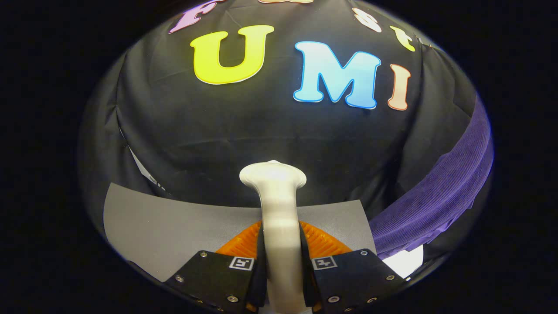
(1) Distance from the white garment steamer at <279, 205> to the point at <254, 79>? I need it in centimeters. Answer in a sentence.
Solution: The direct distance between the point at <254, 79> and the white garment steamer at <279, 205> works out to 53.4cm.
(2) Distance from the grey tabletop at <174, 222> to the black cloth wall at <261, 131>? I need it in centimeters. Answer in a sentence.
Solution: The direct distance between the black cloth wall at <261, 131> and the grey tabletop at <174, 222> works out to 53.5cm.
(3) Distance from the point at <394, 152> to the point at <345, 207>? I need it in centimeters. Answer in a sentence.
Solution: The direct distance between the point at <345, 207> and the point at <394, 152> works out to 92.8cm.
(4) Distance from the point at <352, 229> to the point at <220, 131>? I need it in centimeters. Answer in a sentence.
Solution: The direct distance between the point at <220, 131> and the point at <352, 229> works out to 61.4cm.
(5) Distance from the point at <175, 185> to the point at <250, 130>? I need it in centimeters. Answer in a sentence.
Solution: The direct distance between the point at <250, 130> and the point at <175, 185> works out to 55.1cm.
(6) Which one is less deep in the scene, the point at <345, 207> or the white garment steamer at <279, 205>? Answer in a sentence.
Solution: Of the two, the point at <345, 207> and the white garment steamer at <279, 205>, the one nearest the camera is the white garment steamer at <279, 205>.
